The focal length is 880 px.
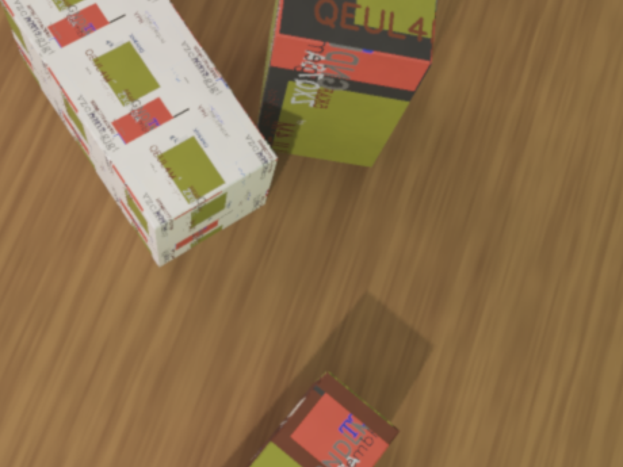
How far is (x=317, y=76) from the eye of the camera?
0.40 metres

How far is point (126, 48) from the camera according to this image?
420 millimetres

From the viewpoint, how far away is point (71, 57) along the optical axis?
1.362 feet

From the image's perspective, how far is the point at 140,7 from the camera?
16.80 inches

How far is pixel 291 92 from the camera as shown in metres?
0.42

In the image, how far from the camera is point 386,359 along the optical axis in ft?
1.55

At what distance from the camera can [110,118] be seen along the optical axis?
410 mm

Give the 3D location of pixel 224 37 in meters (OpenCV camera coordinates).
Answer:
(-0.049, -0.112, 0.510)

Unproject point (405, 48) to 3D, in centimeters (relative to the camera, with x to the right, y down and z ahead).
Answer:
(4.0, -7.9, 37.7)

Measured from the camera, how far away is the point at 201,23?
51.0 centimetres

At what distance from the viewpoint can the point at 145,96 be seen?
0.41 m
